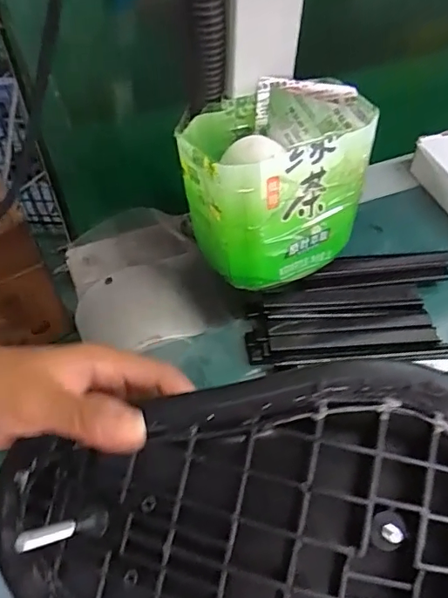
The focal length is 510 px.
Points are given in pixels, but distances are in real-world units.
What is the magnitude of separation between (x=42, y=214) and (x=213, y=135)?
1.336 meters

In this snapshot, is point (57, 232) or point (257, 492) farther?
point (57, 232)

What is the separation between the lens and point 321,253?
0.323 m

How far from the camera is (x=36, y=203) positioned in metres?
1.499

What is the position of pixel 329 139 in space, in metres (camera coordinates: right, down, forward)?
(0.057, -0.085, 0.271)

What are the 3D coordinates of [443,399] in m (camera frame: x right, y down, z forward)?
(0.090, 0.041, 0.206)

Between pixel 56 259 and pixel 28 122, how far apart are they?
1.181ft

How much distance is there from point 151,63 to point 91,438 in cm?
91.8

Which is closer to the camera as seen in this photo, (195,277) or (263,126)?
(263,126)

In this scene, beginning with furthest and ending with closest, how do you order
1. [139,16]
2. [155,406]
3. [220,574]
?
[139,16] > [155,406] > [220,574]

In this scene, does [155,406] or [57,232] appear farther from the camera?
[57,232]

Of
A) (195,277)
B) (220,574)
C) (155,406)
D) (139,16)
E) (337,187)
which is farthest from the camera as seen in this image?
(139,16)

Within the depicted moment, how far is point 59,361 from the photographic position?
25.4 cm

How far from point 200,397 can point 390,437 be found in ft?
0.277

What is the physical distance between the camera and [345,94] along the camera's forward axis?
0.974 ft

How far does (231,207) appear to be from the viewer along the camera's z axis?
280 millimetres

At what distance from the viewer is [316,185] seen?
0.939 ft

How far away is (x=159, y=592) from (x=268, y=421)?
8.6 cm

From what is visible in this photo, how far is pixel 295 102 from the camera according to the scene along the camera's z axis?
28.7 cm

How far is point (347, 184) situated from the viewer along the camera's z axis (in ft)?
0.967

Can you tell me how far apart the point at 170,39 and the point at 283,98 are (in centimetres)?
73.2

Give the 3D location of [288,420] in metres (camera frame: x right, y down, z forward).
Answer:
(0.028, 0.052, 0.217)

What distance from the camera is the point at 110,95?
1.026 meters
